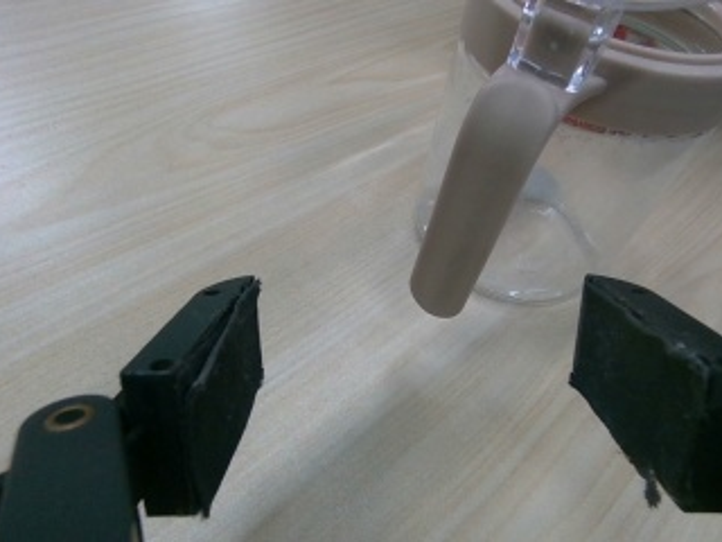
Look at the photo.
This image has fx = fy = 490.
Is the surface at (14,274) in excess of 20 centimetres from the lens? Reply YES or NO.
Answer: NO
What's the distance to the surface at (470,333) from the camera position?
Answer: 16.7 centimetres
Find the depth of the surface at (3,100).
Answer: 21.7 centimetres
